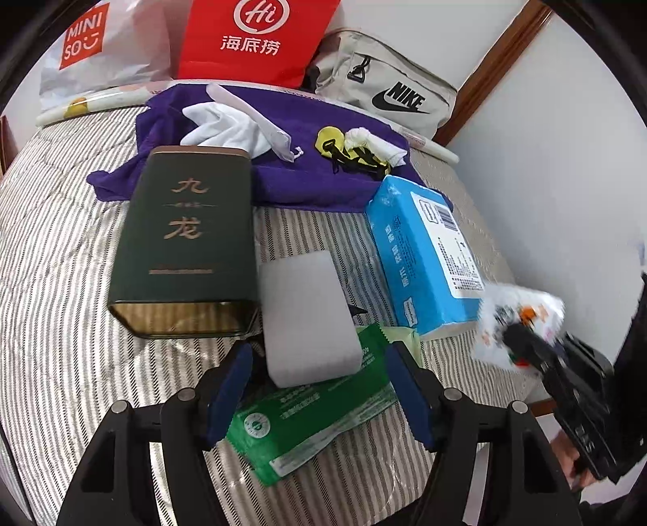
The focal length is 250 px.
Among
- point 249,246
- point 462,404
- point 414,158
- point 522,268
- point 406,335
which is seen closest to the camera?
point 462,404

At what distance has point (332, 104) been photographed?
32.4 cm

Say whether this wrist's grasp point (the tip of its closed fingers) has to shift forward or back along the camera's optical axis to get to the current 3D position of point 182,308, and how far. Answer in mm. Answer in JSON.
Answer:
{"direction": "back", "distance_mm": 28}

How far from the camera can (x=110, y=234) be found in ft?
0.486

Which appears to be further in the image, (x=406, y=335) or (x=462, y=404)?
(x=406, y=335)

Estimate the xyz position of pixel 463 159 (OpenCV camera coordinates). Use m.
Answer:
(0.437, -0.368, 0.596)

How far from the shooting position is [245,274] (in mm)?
115

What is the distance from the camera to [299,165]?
25.9 cm

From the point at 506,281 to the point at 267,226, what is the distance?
436mm

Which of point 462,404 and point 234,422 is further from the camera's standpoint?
point 234,422

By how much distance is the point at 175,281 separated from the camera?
9.8 cm

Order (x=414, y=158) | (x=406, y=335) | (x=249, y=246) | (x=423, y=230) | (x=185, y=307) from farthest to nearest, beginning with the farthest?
(x=414, y=158)
(x=423, y=230)
(x=406, y=335)
(x=249, y=246)
(x=185, y=307)

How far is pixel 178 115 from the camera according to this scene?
0.191m

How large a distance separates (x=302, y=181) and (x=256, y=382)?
0.543ft

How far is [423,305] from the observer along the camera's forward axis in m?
0.182

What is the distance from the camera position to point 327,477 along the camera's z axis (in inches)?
5.26

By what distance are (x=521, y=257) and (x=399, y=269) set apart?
1.754ft

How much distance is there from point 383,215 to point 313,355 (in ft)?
0.544

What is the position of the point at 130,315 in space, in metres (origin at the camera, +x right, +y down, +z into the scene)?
(-0.095, 0.018, 0.098)

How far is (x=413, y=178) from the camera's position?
1.014ft

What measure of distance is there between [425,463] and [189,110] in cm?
41.1

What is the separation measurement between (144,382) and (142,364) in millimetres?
12

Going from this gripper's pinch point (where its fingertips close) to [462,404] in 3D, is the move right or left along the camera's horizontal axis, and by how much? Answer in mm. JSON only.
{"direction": "right", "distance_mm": 48}

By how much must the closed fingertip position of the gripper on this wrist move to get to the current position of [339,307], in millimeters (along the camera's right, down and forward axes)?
(12, -20, 9)

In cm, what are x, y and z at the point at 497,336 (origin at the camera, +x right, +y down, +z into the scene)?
(12.1, 3.8, 13.4)

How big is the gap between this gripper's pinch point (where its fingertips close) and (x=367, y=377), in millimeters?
46

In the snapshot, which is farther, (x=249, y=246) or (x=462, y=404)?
(x=249, y=246)
